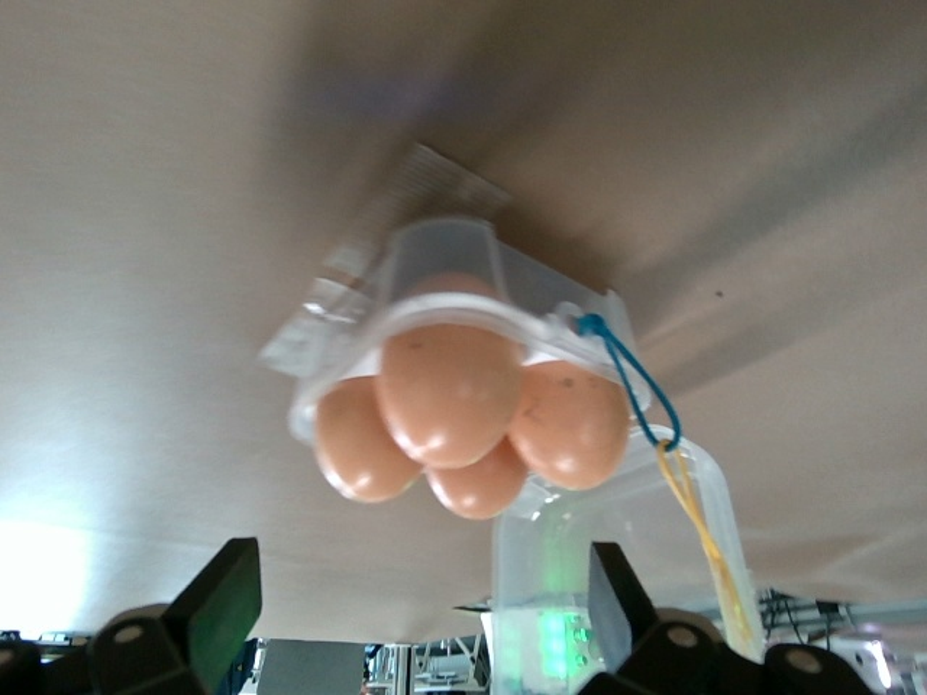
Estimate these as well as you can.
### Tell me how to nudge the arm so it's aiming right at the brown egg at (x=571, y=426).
Right 0.04 m, up 0.03 m

